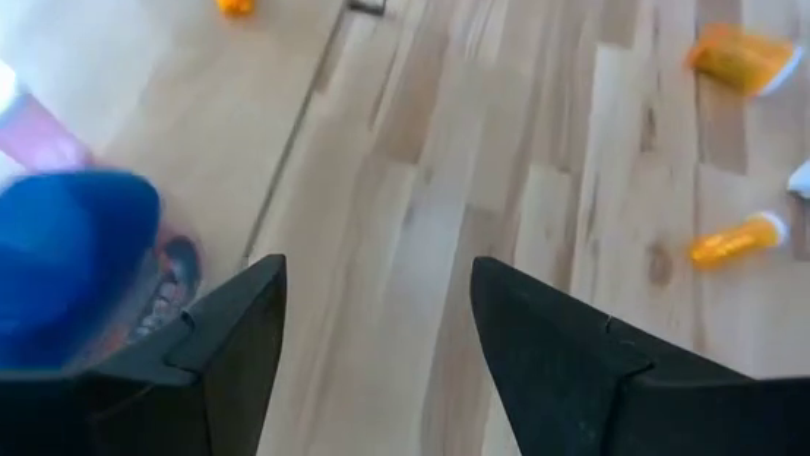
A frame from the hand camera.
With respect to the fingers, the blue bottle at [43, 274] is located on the left.
